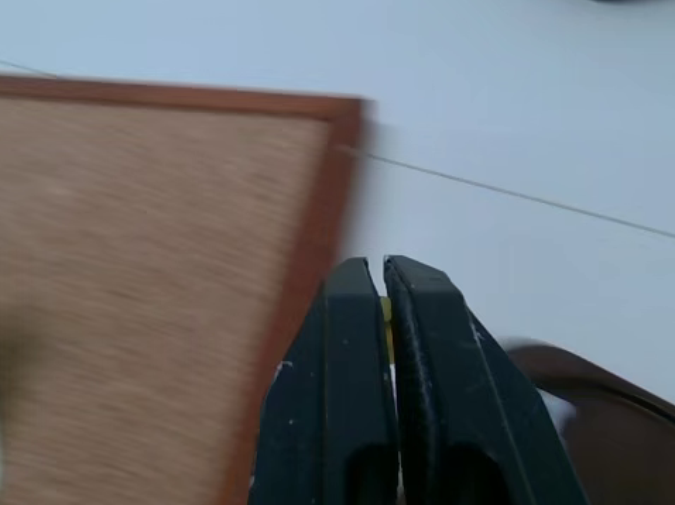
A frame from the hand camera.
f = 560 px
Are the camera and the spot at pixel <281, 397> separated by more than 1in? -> yes
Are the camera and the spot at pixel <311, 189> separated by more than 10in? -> no
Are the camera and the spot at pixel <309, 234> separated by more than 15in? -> no
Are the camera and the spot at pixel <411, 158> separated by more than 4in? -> yes
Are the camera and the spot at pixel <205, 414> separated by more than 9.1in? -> no
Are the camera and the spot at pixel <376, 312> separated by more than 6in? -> no
